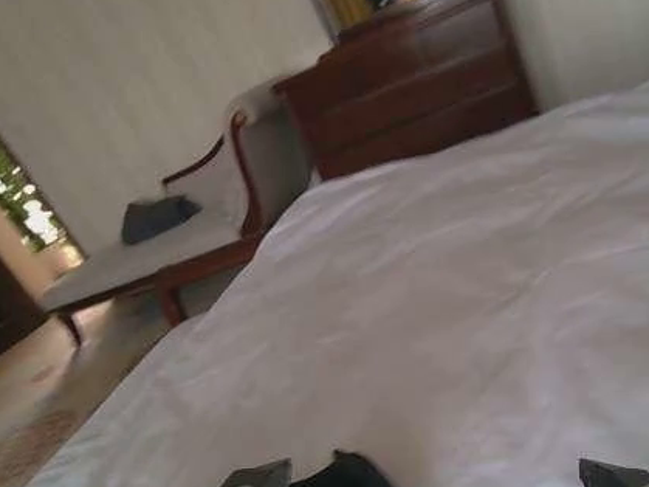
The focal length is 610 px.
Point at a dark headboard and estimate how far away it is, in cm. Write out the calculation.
Location: (434, 79)
Edges: (296, 124), (517, 46)
Size in the image = sqrt((517 - 296)^2 + (124 - 46)^2) = 234 px
Actual size: about 111.1 cm
Distance = focal length * actual size / size in the image = 610 * 111.1 / 234 = 289.6 cm
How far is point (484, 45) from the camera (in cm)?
265.9
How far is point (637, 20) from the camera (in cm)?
289.7
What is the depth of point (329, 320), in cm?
86.8
